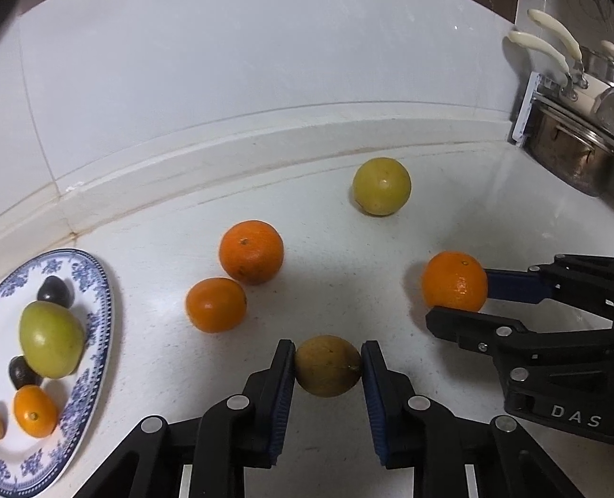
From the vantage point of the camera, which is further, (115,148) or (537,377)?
(115,148)

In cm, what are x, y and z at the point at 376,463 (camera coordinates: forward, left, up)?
(10.6, -3.1, -10.0)

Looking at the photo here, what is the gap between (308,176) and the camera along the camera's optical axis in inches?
11.62

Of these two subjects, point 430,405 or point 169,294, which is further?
point 169,294

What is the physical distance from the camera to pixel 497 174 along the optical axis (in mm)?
334

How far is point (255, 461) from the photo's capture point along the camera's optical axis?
61mm

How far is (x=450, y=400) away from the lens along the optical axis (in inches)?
5.00

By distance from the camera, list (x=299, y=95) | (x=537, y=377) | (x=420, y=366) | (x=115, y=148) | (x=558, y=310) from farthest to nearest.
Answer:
(x=299, y=95), (x=115, y=148), (x=558, y=310), (x=420, y=366), (x=537, y=377)

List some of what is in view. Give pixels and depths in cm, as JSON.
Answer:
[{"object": "small brownish-yellow fruit", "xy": [328, 370], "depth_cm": 9.9}, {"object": "blue-patterned plate", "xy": [94, 332], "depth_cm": 14.4}, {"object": "yellow-green citrus", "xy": [381, 186], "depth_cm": 21.8}]

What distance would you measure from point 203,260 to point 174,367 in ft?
0.281

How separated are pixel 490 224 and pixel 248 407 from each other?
0.270 meters

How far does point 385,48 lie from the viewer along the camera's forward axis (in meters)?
0.272

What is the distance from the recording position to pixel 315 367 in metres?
0.100

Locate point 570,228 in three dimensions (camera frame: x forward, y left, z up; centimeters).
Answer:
(25.4, -32.7, 3.5)

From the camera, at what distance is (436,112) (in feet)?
1.174

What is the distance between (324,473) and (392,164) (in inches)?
8.58

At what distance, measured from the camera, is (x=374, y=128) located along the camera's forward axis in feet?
1.071

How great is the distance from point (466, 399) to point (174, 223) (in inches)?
10.14
